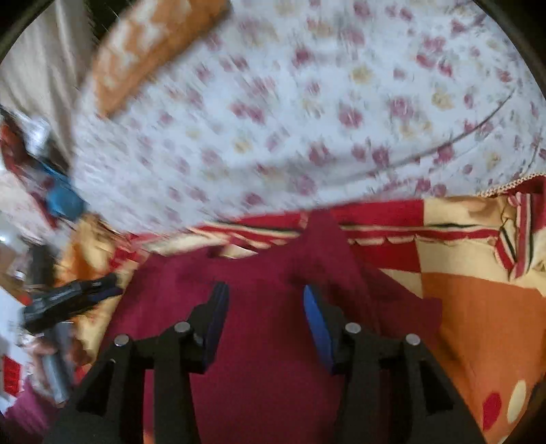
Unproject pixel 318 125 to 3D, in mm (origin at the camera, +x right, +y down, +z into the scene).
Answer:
(61, -122, 210)

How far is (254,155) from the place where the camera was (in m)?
0.252

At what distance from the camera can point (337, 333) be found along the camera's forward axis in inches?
2.99

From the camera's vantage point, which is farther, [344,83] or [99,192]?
[99,192]

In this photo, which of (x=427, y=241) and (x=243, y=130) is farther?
(x=243, y=130)

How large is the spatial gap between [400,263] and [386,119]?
0.152m

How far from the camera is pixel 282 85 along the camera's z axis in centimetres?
21.8

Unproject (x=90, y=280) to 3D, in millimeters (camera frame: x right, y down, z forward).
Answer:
(-228, 63, 199)

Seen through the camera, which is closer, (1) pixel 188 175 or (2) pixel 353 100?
(2) pixel 353 100

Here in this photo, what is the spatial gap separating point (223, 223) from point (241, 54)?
0.268 metres

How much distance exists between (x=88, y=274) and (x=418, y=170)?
0.778 m

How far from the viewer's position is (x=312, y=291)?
10.8cm

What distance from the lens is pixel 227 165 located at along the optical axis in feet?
0.900

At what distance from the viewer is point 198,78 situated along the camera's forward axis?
255 mm

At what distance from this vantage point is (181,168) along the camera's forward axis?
1.052 ft

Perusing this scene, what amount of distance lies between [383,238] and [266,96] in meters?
0.224

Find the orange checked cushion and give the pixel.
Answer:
(143, 44)

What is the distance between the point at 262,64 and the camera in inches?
8.59
